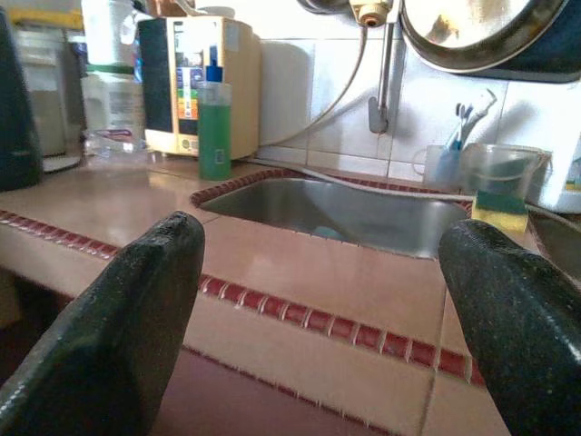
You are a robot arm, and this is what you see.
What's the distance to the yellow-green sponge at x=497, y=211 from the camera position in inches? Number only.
19.8
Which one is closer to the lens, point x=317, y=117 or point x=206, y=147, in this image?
point x=206, y=147
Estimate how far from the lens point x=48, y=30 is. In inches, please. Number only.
34.8
